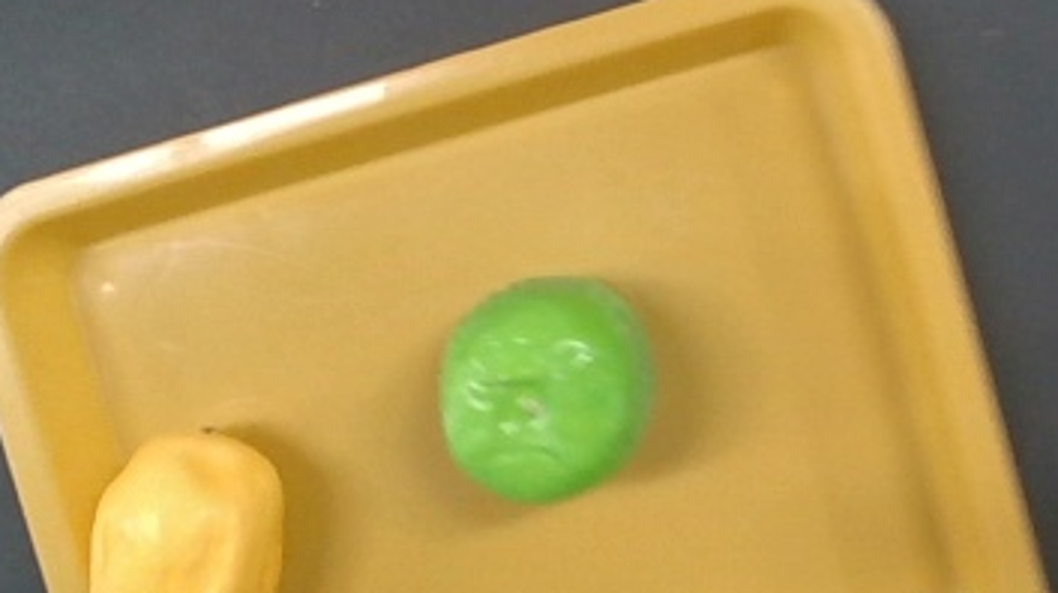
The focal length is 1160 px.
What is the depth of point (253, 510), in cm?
37.5
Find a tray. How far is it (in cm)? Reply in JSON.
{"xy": [828, 534], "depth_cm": 42.0}
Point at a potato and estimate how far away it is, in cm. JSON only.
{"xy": [190, 549], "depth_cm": 36.1}
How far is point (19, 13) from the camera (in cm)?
42.0
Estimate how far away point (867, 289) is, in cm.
41.7
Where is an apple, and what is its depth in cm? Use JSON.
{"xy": [549, 387], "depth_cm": 36.8}
